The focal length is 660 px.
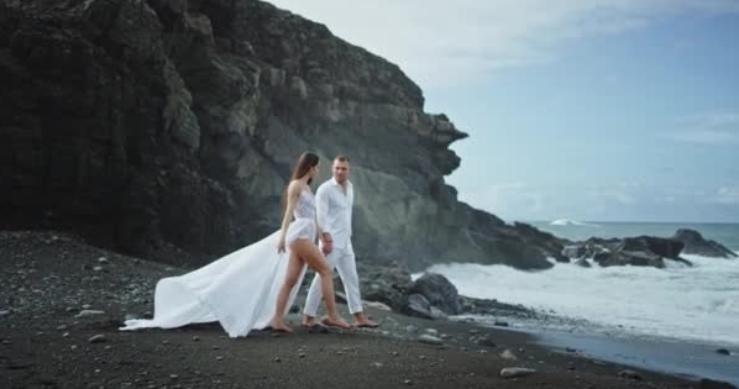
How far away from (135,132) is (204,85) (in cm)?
763

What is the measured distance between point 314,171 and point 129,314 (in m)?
3.81

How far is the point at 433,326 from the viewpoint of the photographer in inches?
601

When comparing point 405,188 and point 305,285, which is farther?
point 405,188

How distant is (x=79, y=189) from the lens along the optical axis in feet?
63.0

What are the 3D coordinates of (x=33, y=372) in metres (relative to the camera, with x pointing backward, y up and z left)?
(-6.63, -1.79, 3.37)

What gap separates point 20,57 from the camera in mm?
18126

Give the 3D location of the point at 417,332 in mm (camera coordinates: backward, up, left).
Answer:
(-12452, -2608, -896)

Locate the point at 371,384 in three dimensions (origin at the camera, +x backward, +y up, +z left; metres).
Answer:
(-6.81, -1.96, -0.02)

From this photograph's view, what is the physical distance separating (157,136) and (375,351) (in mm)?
16271

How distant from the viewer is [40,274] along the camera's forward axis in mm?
13306

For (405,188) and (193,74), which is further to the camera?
(405,188)

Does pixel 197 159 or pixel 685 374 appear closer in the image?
pixel 685 374

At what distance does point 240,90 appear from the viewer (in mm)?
29244

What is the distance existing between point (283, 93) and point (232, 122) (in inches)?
370

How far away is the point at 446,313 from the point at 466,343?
8.81m

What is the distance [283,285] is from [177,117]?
15570 mm

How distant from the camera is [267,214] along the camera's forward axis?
114 feet

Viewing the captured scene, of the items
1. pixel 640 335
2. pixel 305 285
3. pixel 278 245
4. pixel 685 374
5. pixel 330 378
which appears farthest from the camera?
pixel 305 285

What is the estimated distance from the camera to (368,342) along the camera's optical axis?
355 inches

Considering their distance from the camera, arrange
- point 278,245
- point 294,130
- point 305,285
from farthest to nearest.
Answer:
point 294,130 > point 305,285 > point 278,245

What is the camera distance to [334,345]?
8693mm

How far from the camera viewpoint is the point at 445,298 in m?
21.5
